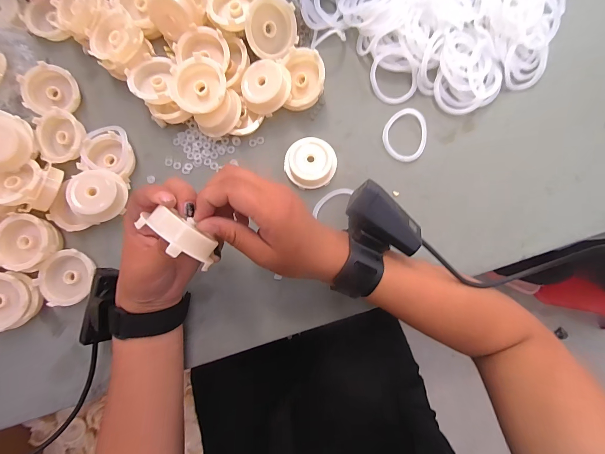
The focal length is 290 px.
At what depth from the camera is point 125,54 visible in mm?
307

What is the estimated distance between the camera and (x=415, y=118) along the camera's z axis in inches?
13.26

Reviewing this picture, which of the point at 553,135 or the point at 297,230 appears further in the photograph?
the point at 553,135

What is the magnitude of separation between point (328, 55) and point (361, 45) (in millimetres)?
42

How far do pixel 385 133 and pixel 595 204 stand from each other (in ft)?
0.816

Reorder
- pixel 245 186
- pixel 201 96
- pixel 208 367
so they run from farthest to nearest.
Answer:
pixel 208 367
pixel 201 96
pixel 245 186

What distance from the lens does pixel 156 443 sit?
0.272m

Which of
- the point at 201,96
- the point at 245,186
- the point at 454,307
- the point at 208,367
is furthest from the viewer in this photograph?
the point at 208,367

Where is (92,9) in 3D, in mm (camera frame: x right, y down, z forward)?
(-229, -237, 311)

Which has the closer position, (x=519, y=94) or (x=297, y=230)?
(x=297, y=230)

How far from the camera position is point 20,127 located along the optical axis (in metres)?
0.309

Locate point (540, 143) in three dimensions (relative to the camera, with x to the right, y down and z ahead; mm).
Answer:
(276, -97, 331)

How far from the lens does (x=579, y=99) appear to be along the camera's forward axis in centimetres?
33.1

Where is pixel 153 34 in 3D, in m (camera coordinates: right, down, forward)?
(-0.178, -0.230, 0.341)

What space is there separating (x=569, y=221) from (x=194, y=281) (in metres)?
0.427

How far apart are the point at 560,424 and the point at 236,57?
1.441 ft

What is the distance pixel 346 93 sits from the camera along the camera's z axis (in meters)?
0.340

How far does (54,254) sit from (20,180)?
0.089 meters

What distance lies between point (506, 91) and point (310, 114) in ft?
0.774

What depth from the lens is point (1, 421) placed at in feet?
1.021

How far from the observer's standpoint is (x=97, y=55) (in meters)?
0.319

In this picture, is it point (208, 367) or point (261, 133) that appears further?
point (208, 367)

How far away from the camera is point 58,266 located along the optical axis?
323mm
